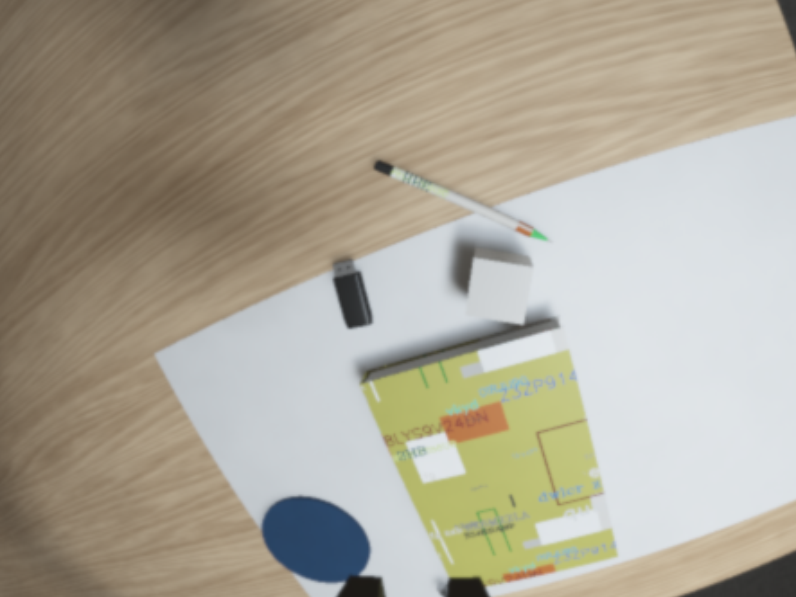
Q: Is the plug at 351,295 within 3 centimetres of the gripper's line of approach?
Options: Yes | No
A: No
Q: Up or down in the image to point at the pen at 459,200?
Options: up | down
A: up
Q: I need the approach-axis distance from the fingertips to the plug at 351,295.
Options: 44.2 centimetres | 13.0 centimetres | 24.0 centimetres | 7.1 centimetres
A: 24.0 centimetres
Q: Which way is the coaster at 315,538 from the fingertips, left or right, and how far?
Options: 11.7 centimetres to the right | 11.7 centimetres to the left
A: 11.7 centimetres to the left
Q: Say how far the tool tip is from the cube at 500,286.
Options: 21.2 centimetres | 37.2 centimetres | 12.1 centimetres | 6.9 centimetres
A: 21.2 centimetres
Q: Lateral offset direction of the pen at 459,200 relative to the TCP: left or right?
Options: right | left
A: right
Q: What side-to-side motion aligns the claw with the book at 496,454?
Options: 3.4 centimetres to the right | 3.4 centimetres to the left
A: 3.4 centimetres to the right
